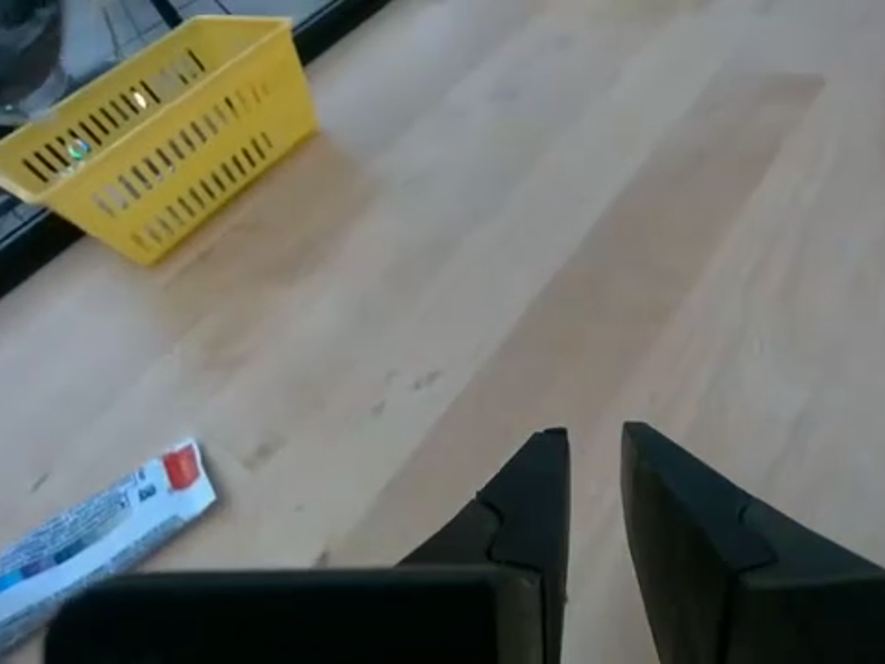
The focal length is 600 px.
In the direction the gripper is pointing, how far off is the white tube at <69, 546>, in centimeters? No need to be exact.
6 centimeters
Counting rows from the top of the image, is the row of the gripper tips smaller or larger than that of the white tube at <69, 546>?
smaller
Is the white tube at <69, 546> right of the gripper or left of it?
left
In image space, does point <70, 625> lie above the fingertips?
no
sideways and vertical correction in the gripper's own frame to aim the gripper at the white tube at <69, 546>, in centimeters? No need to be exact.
16 centimeters to the left; 7 centimeters down
